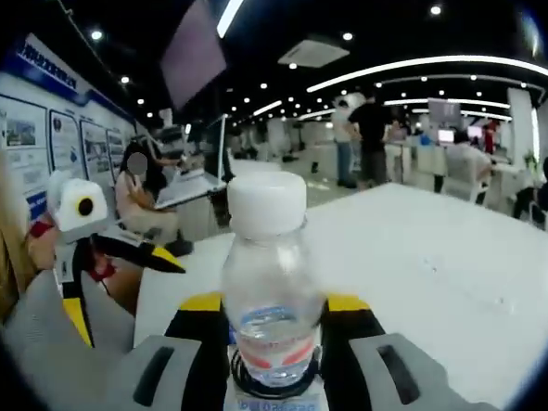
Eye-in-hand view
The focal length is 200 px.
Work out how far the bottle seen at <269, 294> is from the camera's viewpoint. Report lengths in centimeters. I'd estimate 7.8cm.
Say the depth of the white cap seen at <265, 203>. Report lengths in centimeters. Maybe 7.3cm.
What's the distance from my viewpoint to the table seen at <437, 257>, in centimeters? It's about 33.0cm away.
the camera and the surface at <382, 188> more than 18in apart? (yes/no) Yes
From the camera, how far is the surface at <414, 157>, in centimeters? Close to 392.9cm.
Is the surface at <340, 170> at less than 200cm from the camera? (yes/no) No
